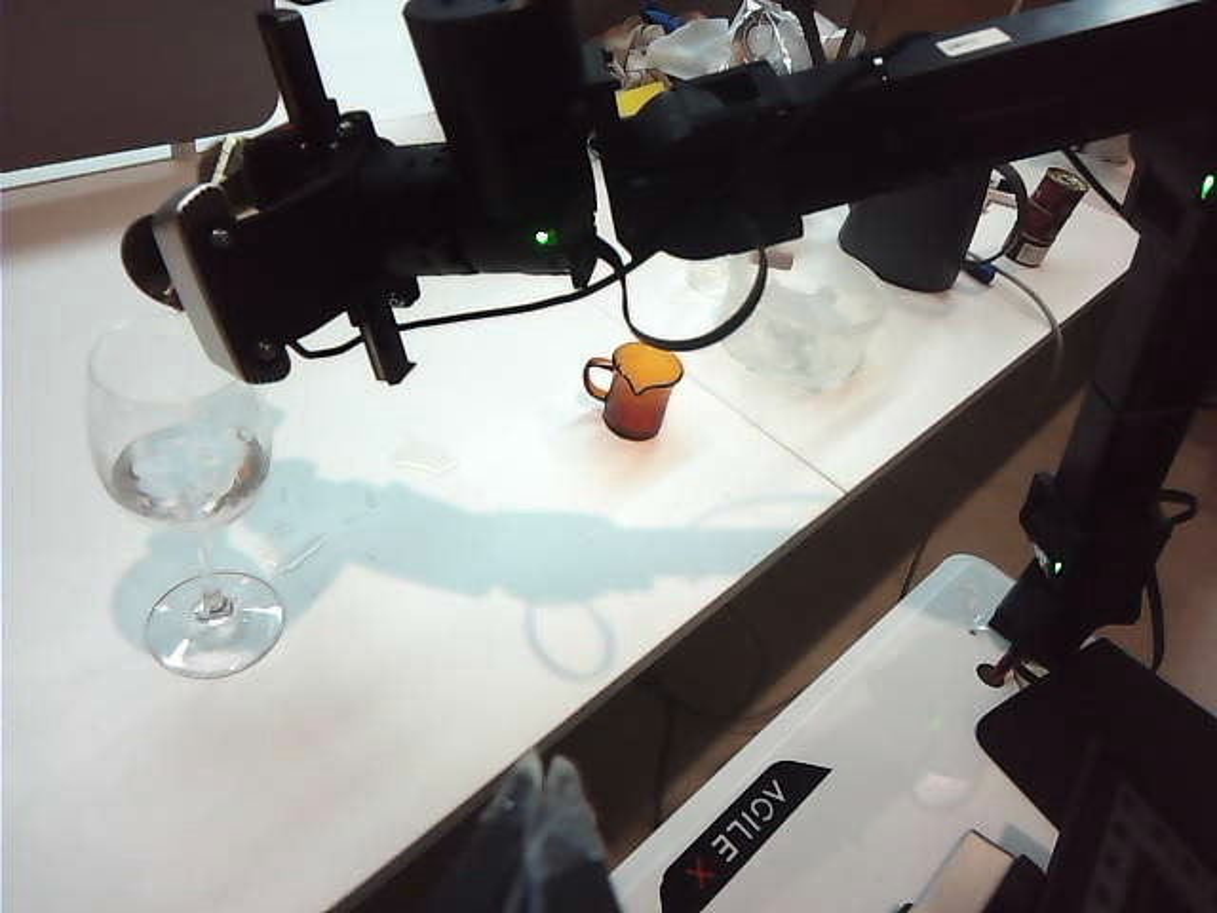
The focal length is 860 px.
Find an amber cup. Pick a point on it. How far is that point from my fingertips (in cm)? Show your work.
Where the fingertips would meet: pixel (540, 805), depth ≈ 9.5 cm
Amber cup: pixel (649, 371), depth ≈ 68.7 cm
Ahead = object depth - fingertip depth = 68.7 - 9.5 = 59.2 cm
Right of the fingertips ≈ 2.9 cm
Down from the fingertips ≈ -10.7 cm
Distance = sqrt(ahead^2 + right^2 + down^2) = sqrt(59.2^2 + 2.9^2 + (-10.7)^2) = 60.2 cm
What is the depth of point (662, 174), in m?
0.348
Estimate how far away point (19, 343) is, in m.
0.642
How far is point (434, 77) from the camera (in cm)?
32.6
